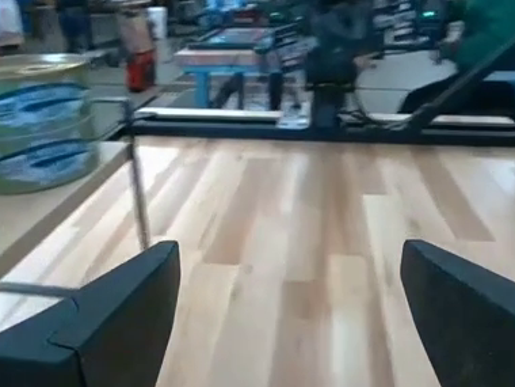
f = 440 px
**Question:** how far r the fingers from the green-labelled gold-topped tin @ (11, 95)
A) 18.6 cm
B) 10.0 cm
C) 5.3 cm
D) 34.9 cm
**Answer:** A

